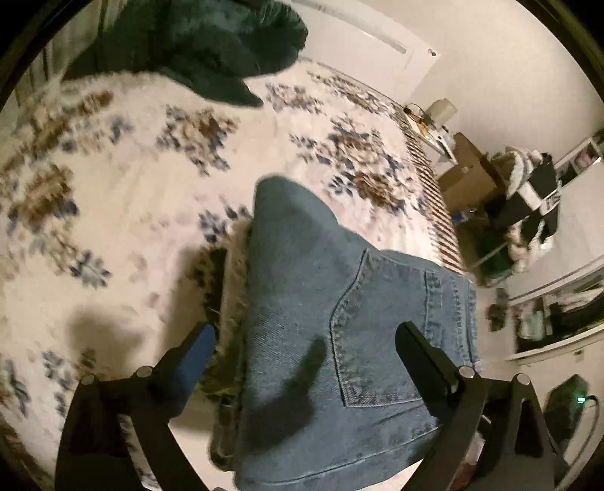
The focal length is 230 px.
Operator: What's the depth of the spot at 212,174 in this frame? No need to be exact.
Robot: 43 centimeters
Operator: For the spot at 224,140 and the spot at 442,302, which is farther from the camera?
Robot: the spot at 224,140
Operator: How far apart are the spot at 293,152 and the spot at 224,140 in real space, point to point? No need to be exact.
Robot: 18 centimeters
